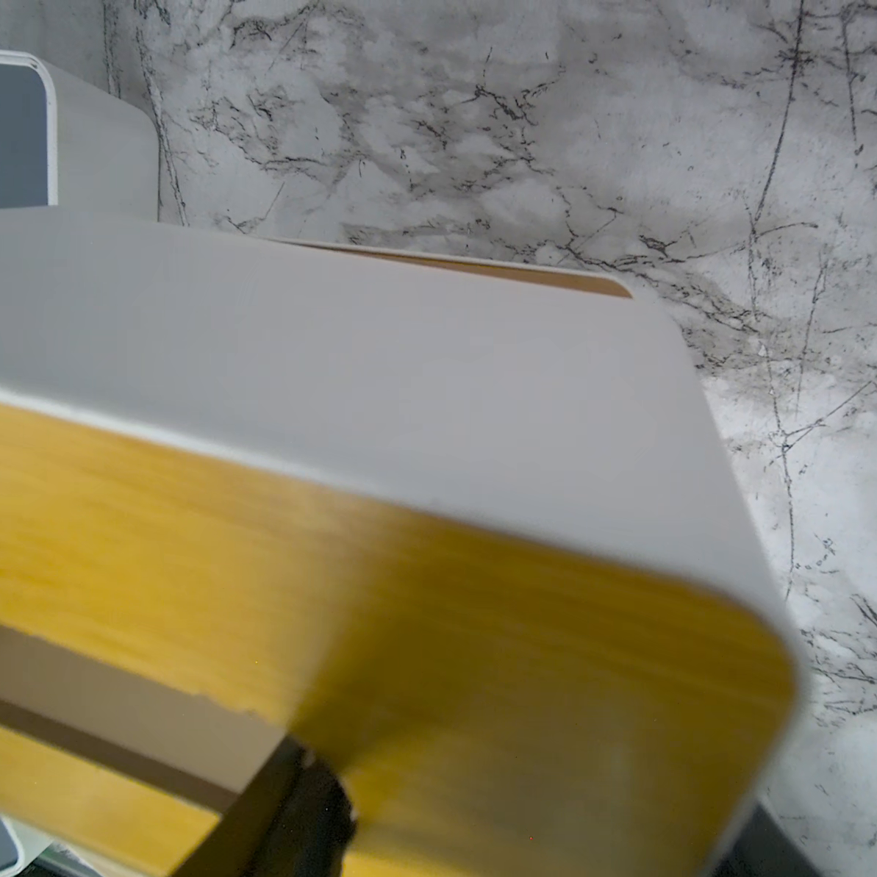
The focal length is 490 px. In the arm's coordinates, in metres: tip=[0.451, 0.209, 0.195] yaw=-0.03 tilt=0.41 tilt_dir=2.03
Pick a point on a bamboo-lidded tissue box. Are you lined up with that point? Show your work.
Bamboo-lidded tissue box: at (225, 491)
Going straight down, the gripper lands at: (567, 490)
Error right in the picture ≈ -0.021 m
Error up in the picture ≈ 0.048 m
Picture right, in the arm's axes = (cos(yaw), sin(yaw)) = (cos(-0.03), sin(-0.03)) = (1.000, -0.030)
Picture up, in the arm's axes = (-sin(yaw), cos(yaw)) = (0.030, 1.000)
Move = error right × picture right + error up × picture up = -0.021 × (1.000, -0.030) + 0.048 × (0.030, 1.000) = (-0.020, 0.049) m
Target = tip + move = (0.451, 0.209) + (-0.020, 0.049) = (0.431, 0.258) m
Distance to move = √((-0.020)² + 0.049²) = 0.053 m
Lined up (within 0.02 m)? 0.053 ≥ 0.02, so no
